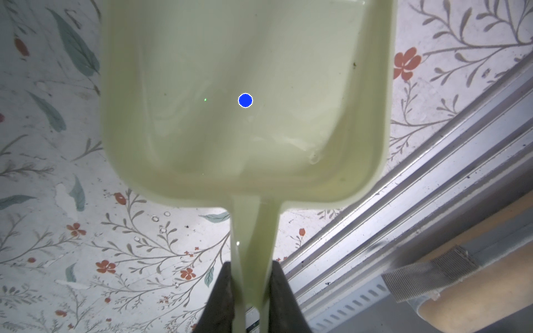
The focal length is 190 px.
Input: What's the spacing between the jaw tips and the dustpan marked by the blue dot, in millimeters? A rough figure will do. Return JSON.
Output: {"answer_mm": 84}
